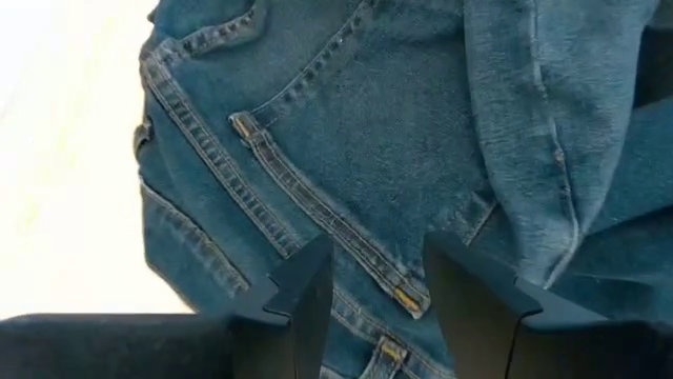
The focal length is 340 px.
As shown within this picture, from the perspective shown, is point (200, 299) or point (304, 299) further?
point (200, 299)

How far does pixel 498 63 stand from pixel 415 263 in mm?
103

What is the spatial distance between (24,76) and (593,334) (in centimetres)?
36.3

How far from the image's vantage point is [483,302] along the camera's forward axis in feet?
0.221

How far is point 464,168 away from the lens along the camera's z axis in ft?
0.579

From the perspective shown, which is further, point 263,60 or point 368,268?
point 263,60

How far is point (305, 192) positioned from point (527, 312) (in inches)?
6.42

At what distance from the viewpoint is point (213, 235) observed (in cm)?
20.7

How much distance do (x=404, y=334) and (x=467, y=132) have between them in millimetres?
109

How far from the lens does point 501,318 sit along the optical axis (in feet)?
0.201

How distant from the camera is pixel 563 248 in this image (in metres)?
0.144

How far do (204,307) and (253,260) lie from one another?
0.145 feet

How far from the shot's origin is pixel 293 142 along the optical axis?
0.222 metres

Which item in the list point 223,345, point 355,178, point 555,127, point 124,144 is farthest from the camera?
point 124,144

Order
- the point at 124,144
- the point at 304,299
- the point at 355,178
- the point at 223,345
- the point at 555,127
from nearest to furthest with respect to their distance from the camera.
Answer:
1. the point at 223,345
2. the point at 304,299
3. the point at 555,127
4. the point at 355,178
5. the point at 124,144

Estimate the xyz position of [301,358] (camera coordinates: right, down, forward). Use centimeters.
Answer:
(-0.8, 3.3, 6.7)

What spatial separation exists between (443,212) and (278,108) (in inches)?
5.04

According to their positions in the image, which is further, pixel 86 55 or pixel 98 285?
pixel 86 55

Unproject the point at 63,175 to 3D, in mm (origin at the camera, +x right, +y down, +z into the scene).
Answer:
(-198, -13, 241)

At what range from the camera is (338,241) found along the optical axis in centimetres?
19.3

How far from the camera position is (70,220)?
23.1cm

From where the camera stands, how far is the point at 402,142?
0.641 feet

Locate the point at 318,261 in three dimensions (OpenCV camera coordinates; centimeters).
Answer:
(-0.5, 1.7, 8.5)
